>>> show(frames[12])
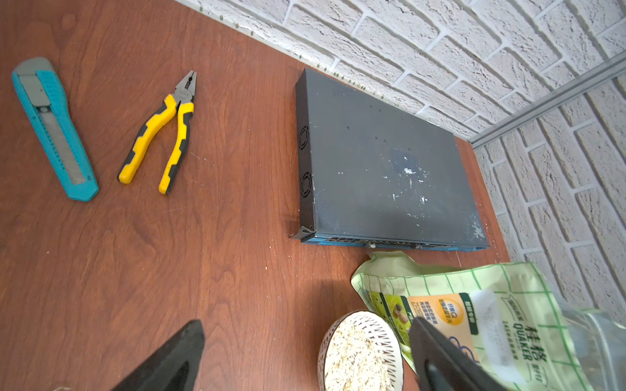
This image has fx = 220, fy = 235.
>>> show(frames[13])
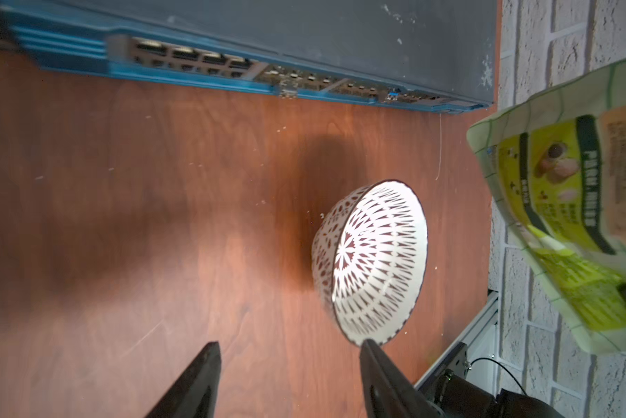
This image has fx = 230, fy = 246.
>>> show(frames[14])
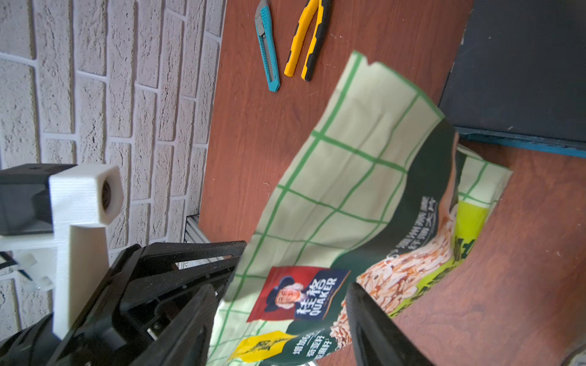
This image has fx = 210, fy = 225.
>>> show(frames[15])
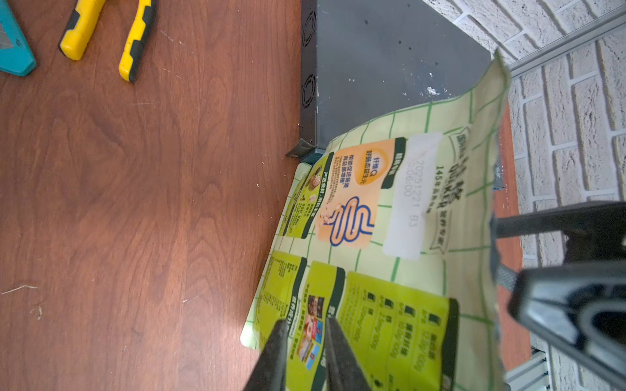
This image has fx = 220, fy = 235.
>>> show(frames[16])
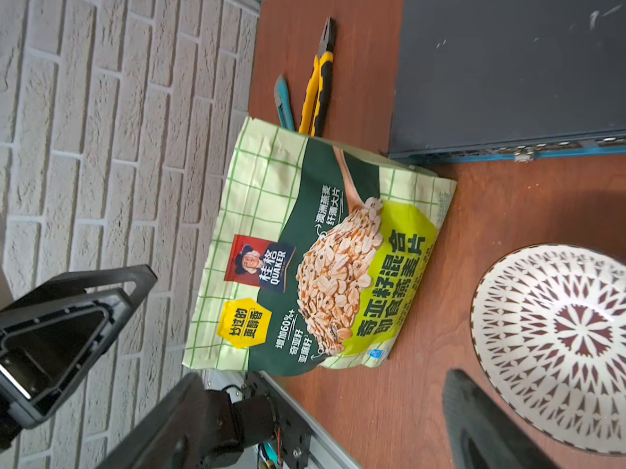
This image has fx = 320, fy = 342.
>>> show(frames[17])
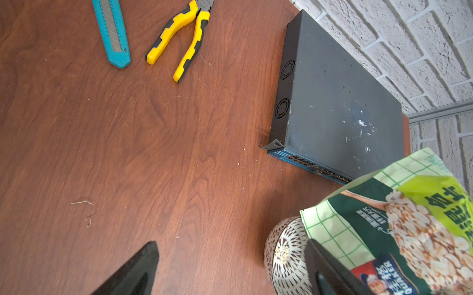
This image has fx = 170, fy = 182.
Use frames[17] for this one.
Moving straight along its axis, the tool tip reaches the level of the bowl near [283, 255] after 7.8 centimeters.
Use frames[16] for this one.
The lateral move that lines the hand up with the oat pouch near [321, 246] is 0.7 centimeters left.
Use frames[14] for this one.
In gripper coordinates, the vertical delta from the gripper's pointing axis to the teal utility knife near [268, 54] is 11.1 centimeters up.
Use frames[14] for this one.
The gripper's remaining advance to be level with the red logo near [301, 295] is 1.0 centimeters.
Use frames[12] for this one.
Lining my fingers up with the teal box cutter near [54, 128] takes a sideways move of 26.3 centimeters left.
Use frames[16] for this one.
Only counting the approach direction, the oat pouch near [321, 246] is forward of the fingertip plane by 16.6 centimeters.
